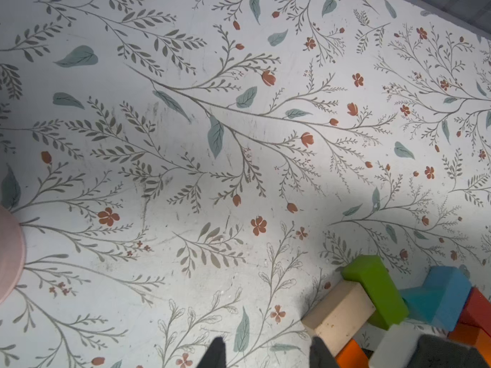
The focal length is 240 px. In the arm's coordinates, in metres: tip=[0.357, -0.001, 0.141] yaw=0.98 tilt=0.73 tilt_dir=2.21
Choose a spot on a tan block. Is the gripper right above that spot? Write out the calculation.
Tan block: pixel (338, 317)
Where the gripper would land: (226, 304)
Gap right in the picture ≈ 0.092 m
Gap up in the picture ≈ -0.010 m
Picture right, in the arm's axes = (cos(yaw), sin(yaw)) = (cos(0.98), sin(0.98)) = (0.557, 0.830)
Picture up, in the arm's axes = (-sin(yaw), cos(yaw)) = (-0.830, 0.557)
Move = gap right · picture right + gap up · picture up = 0.092 · (0.557, 0.830) + (-0.010) · (-0.830, 0.557) = (0.060, 0.071) m
New position = tip + move = (0.357, -0.001) + (0.060, 0.071) = (0.417, 0.070) m
Length of the move = √(0.060² + 0.071²) = 0.093 m
Lined up (within 0.02 m)? 0.093 ≥ 0.02, so no
